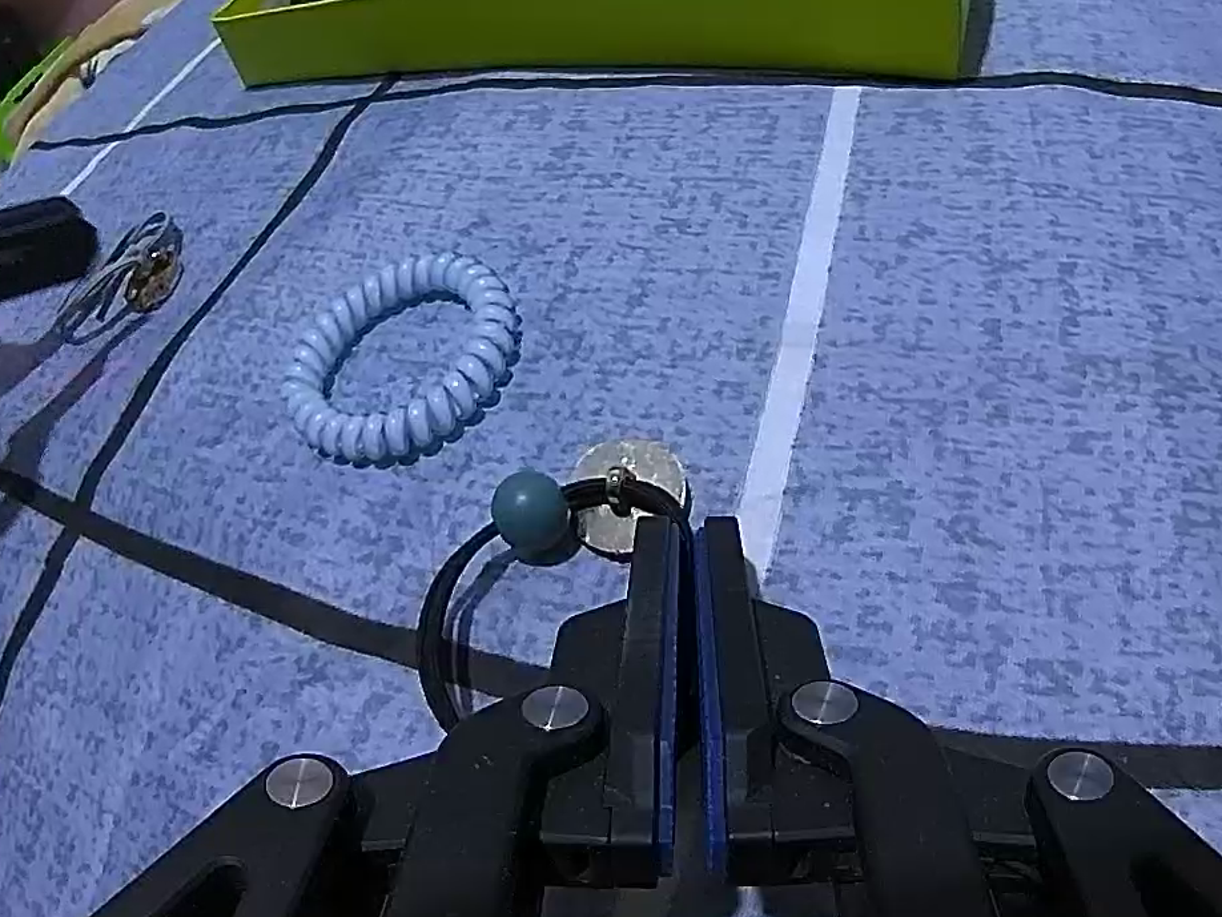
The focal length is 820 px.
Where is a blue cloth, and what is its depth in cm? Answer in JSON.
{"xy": [1152, 450], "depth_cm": 12.2}
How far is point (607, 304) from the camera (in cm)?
17.0
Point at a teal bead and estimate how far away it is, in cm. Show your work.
Location: (531, 515)
Endpoints: (511, 474), (549, 550)
Size in pixels = √((549 − 511)² + (550 − 474)²) = 85 px
True size ≈ 1.4 cm
Distance = focal length × true size / size in pixels = 820 × 1.4 / 85 = 13.5 cm
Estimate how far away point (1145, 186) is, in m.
0.161
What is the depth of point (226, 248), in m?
0.217
